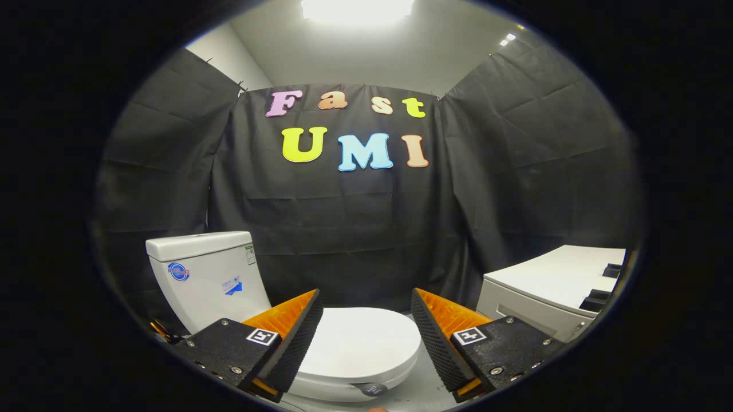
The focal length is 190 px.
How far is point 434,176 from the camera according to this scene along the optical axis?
1339 millimetres

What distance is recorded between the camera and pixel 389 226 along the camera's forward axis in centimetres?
122.1

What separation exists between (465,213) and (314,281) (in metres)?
1.058

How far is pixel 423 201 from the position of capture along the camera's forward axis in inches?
50.64

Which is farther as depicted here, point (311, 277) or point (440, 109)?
point (440, 109)

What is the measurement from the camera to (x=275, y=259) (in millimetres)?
1007

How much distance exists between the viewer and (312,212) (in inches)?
44.23

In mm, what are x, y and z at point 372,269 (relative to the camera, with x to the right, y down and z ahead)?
(0, 413, 1156)

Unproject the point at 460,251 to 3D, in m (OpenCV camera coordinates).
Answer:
(0.577, 0.284, 1.114)

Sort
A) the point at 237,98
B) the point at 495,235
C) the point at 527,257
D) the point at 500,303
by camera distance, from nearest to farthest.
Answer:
the point at 500,303 < the point at 527,257 < the point at 495,235 < the point at 237,98

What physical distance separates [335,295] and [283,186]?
861 mm

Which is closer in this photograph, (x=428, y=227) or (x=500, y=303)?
(x=500, y=303)

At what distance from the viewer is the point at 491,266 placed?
0.844m

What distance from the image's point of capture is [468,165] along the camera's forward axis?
3.684 feet

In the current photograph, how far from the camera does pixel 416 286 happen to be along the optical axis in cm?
121.9

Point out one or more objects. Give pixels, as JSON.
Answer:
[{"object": "white tank", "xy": [209, 277]}]

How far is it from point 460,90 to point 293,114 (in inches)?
54.72

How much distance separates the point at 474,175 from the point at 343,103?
122.3cm
